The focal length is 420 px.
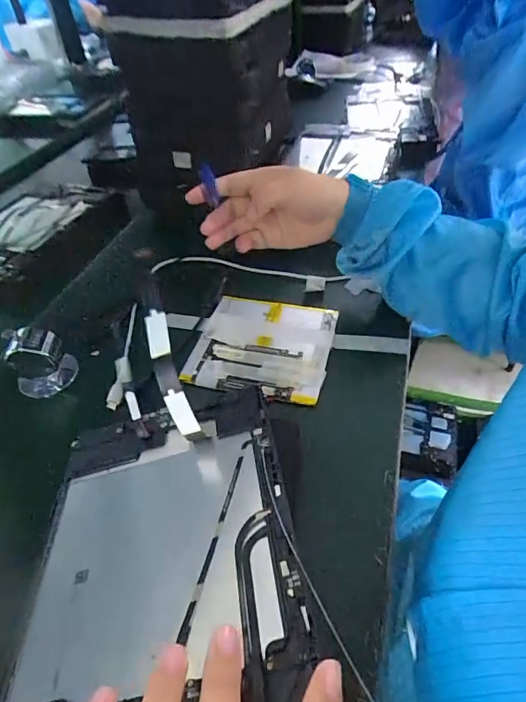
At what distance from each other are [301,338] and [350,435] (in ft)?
0.380

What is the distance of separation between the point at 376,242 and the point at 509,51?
1.112 ft

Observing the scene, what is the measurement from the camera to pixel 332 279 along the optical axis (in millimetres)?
478

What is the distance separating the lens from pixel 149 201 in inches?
24.32

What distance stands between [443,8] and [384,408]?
0.757m

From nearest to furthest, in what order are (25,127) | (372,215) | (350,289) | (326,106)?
(372,215) < (350,289) < (326,106) < (25,127)

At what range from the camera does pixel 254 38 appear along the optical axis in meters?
0.507

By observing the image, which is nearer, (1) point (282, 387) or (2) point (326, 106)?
(1) point (282, 387)

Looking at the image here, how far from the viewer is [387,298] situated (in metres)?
0.401

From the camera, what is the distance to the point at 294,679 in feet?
0.560

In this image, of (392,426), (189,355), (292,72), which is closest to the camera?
(392,426)

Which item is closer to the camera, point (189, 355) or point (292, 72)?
point (189, 355)

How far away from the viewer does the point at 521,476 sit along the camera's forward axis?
20.1 cm

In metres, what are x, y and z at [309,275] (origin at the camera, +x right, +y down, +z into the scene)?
(0.053, -0.086, 0.481)

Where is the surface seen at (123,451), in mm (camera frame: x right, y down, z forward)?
(-99, 72, 302)

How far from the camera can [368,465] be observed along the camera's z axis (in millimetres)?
321

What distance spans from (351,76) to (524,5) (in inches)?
24.01

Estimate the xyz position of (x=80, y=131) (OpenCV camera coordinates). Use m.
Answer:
(-0.448, -0.539, 1.040)

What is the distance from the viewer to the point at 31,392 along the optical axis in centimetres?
40.0

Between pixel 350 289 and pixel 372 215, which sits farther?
pixel 350 289

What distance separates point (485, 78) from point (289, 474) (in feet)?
1.804

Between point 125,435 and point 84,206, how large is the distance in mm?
449

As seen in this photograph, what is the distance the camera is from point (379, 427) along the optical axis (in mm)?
341
